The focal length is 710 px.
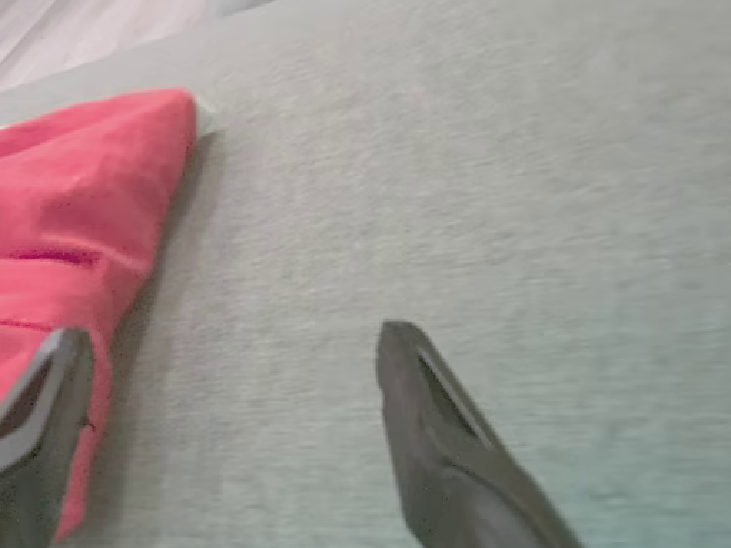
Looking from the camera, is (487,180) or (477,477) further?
(487,180)

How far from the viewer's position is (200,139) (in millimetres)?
259

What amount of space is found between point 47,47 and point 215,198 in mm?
1789

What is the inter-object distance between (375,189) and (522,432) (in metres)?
0.087

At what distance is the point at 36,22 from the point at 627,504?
221.4cm

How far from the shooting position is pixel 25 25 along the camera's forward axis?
196.4 cm

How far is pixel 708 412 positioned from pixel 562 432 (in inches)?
0.99

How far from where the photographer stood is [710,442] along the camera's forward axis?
0.452ft

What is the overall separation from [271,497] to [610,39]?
6.84 inches

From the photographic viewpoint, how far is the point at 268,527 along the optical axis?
0.145 meters

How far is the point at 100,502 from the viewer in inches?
6.20

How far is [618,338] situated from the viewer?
6.15 inches

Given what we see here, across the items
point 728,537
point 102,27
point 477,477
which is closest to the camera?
point 477,477

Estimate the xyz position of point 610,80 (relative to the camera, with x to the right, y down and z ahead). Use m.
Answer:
(0.068, -0.055, 0.218)

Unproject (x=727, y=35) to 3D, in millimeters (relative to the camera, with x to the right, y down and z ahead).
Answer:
(100, -67, 221)

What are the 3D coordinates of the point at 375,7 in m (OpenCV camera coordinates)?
(0.003, -0.113, 0.309)

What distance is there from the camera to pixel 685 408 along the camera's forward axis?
0.469 ft

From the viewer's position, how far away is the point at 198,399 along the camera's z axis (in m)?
0.170

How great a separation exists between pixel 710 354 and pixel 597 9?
0.474ft

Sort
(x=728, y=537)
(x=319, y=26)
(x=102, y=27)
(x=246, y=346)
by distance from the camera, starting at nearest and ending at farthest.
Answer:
(x=728, y=537) < (x=246, y=346) < (x=319, y=26) < (x=102, y=27)

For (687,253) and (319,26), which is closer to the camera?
(687,253)

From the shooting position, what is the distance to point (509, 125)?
0.214m

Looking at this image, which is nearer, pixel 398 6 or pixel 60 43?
pixel 398 6
